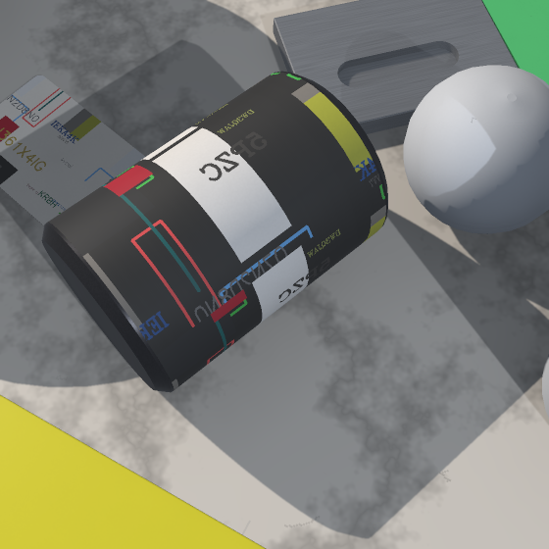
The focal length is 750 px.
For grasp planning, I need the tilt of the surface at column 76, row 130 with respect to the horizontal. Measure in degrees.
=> 0
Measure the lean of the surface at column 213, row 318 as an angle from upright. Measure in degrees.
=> 26
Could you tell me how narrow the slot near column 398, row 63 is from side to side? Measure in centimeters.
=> 1.6
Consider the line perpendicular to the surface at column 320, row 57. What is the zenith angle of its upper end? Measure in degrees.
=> 0
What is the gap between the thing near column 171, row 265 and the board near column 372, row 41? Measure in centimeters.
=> 1.6
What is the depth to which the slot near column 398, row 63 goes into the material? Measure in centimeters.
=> 0.5
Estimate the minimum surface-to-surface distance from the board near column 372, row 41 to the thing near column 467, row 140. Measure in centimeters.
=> 1.6
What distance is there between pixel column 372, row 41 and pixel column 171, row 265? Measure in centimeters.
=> 17.8
